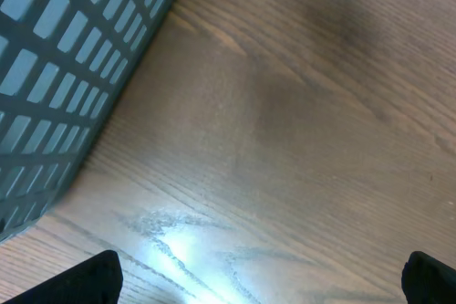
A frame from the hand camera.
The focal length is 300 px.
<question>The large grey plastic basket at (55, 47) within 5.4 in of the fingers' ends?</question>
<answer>no</answer>
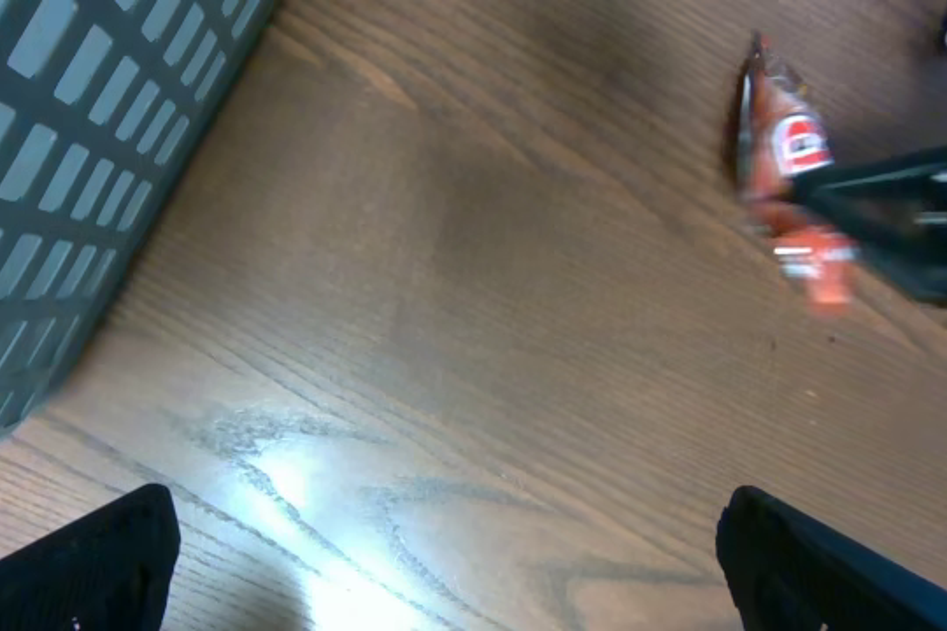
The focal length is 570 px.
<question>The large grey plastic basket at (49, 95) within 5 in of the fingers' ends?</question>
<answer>no</answer>
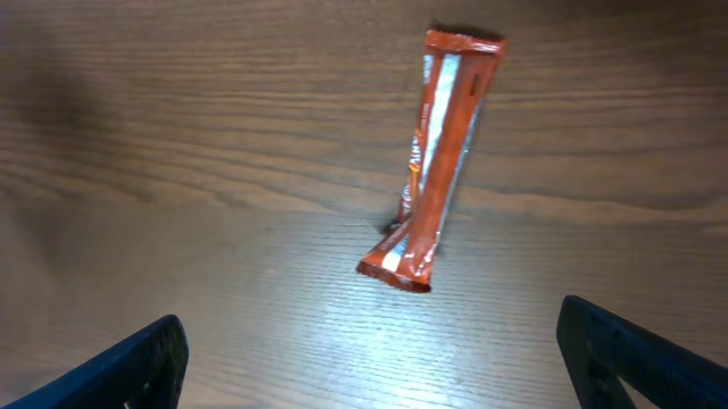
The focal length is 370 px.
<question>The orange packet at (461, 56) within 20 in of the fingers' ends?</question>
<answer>yes</answer>
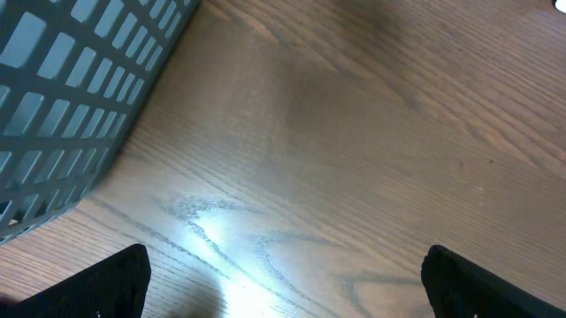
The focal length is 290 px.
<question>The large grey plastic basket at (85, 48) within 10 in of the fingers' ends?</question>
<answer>yes</answer>
